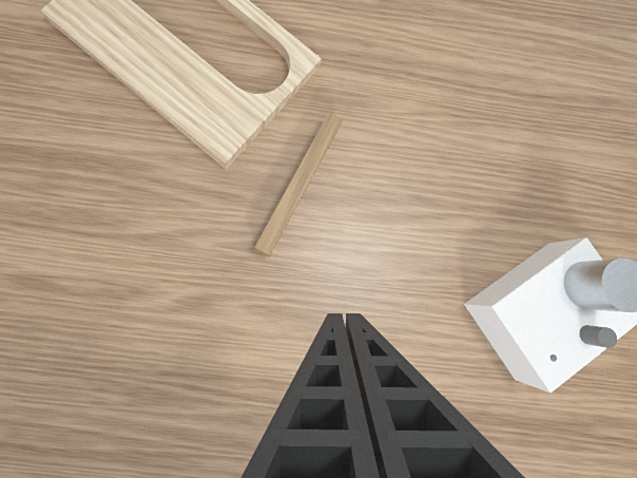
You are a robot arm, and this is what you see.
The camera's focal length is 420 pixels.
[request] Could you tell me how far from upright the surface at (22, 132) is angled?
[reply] ~90°
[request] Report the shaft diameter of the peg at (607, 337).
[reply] ~0.01 metres
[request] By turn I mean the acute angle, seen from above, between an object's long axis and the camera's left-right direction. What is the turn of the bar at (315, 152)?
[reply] ~63°
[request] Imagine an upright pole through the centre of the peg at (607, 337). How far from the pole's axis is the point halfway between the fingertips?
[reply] ~0.17 metres
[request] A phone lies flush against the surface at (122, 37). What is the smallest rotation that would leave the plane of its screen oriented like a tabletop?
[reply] ~0°
